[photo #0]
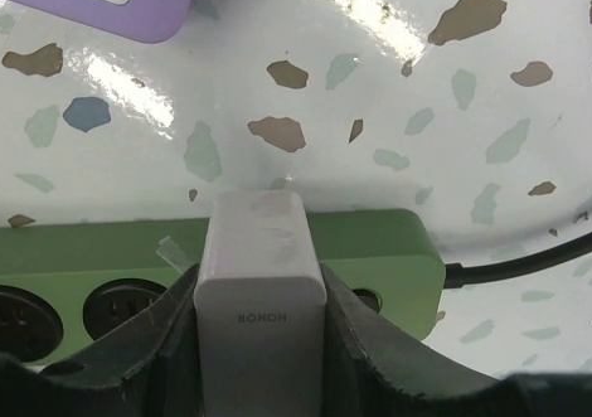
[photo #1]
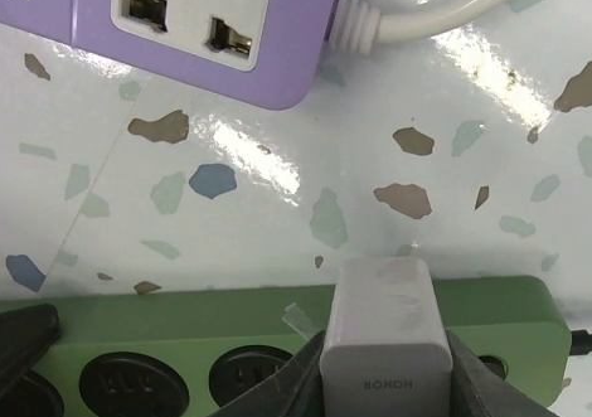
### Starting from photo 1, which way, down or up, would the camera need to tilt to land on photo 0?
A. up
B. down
B

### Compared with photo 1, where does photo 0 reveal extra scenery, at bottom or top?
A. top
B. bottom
B

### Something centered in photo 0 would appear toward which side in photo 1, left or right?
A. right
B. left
A

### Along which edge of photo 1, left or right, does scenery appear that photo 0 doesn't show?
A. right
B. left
B

